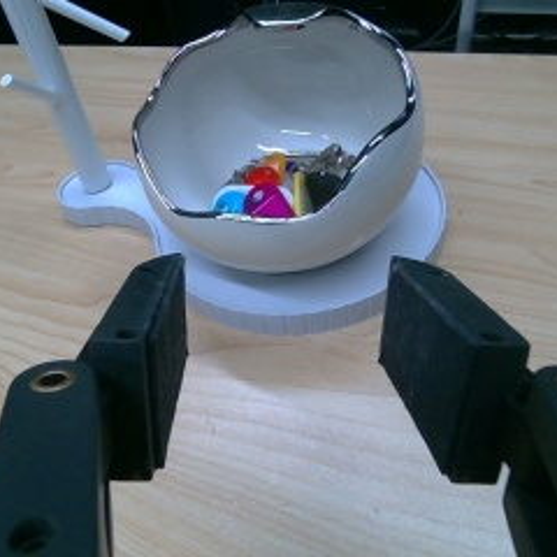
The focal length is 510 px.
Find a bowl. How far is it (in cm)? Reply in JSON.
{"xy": [281, 107], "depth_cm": 29.4}
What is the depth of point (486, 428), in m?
0.076
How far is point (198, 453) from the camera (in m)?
0.214
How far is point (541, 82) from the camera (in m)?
0.370
